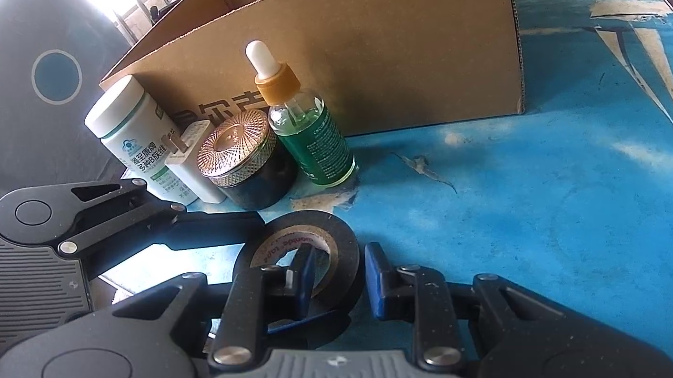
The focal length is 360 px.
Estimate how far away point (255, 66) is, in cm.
17.1
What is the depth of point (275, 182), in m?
0.227
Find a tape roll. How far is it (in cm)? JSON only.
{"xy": [338, 290], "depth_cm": 13.3}
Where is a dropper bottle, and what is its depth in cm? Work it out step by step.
Pixel: (302, 121)
Endpoints: (272, 129), (319, 96)
Span in pixels = sqrt((319 - 272)^2 + (129 - 96)^2) = 57 px
Real span: about 3.1 cm
Distance = focal length * real span / span in pixels = 360 * 3.1 / 57 = 19.6 cm
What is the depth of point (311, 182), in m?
0.233
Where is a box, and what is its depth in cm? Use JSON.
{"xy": [386, 7], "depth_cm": 16.3}
